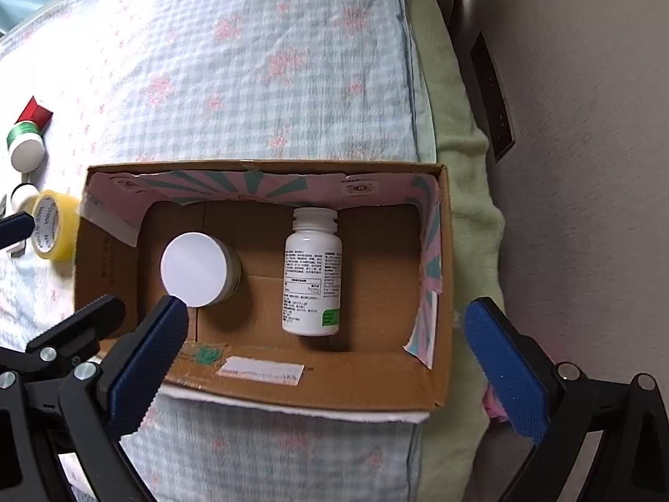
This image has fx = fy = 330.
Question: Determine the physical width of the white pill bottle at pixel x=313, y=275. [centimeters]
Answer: 5 cm

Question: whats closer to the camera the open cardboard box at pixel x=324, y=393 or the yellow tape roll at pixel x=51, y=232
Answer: the open cardboard box

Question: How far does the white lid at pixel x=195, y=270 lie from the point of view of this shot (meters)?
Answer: 0.28 m

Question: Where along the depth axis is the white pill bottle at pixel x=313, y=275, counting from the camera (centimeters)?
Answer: 26 cm

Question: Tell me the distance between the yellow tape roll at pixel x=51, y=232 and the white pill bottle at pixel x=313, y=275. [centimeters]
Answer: 41 cm

